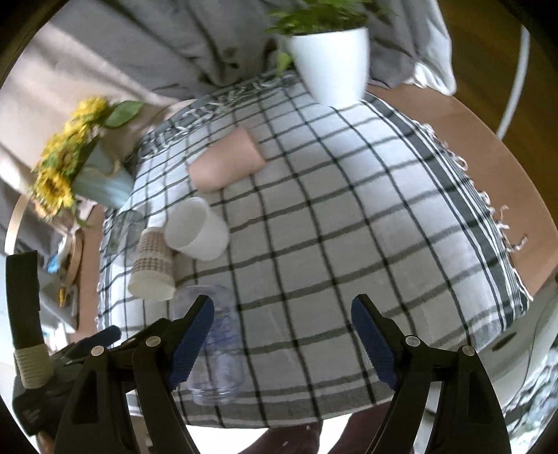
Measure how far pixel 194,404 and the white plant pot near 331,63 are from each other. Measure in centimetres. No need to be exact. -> approx. 54cm
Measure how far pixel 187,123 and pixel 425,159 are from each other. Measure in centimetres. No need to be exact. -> approx. 52cm
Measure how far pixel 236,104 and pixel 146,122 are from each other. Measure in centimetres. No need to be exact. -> approx. 26cm
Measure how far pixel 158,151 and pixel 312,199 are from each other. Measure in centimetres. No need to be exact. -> approx. 46cm
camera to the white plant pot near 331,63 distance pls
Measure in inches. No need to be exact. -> approx. 10in
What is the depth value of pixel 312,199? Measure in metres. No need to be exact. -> approx. 0.28m
